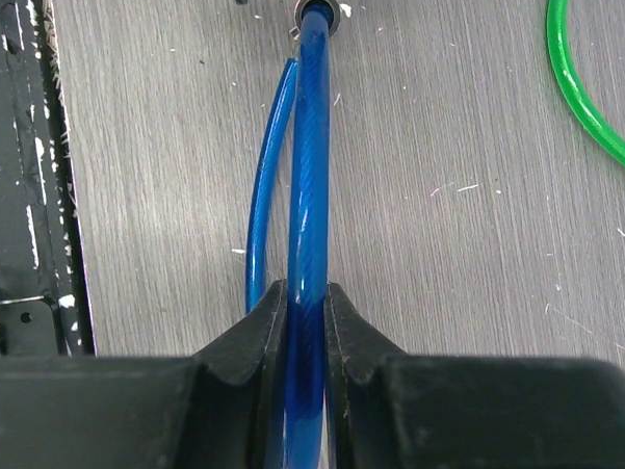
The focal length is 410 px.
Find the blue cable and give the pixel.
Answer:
(309,144)

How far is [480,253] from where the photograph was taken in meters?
0.30

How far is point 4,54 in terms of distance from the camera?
0.822 feet

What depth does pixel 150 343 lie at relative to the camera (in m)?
0.26

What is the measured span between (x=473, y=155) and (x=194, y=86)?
0.20 meters

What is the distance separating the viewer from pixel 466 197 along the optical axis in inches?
11.76

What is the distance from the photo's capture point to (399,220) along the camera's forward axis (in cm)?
29.0

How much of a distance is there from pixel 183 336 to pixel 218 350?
0.19m

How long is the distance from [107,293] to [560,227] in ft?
1.07

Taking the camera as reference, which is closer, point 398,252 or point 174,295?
point 174,295

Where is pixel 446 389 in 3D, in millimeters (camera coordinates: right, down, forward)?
(11, 12, 33)

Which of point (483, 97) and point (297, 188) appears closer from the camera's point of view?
point (297, 188)

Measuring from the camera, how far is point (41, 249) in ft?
0.82

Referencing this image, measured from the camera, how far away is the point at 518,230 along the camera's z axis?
12.00 inches

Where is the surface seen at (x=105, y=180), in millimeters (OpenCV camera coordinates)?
(-131, -34, 258)

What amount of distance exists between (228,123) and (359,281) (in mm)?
139

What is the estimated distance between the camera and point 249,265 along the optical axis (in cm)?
26.5

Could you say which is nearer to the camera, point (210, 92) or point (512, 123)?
point (210, 92)
